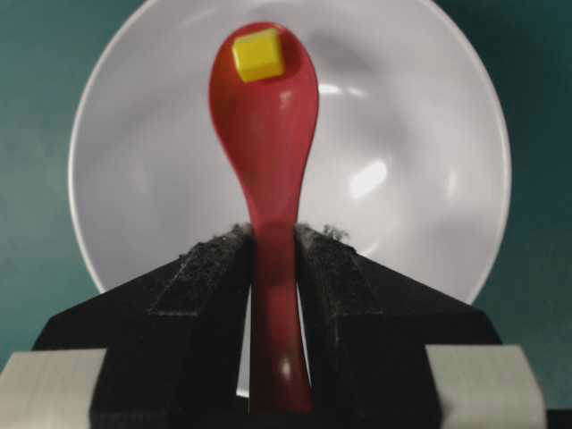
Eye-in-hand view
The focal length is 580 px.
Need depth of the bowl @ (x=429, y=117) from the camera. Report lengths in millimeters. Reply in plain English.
From the lens, the bowl @ (x=429, y=117) is about 220 millimeters away.
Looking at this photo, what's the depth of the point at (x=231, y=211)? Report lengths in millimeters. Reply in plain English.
Seen from the camera, the point at (x=231, y=211) lies at a depth of 255 millimeters.
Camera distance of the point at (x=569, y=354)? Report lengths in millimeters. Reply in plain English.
The estimated depth of the point at (x=569, y=354) from the camera is 243 millimeters.
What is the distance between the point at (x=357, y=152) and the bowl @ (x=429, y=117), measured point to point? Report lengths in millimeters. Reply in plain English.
The bowl @ (x=429, y=117) lies at a distance from the point at (x=357, y=152) of about 37 millimeters.
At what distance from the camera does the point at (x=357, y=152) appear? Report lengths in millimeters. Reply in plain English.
From the look of it, the point at (x=357, y=152) is 247 millimeters from the camera.
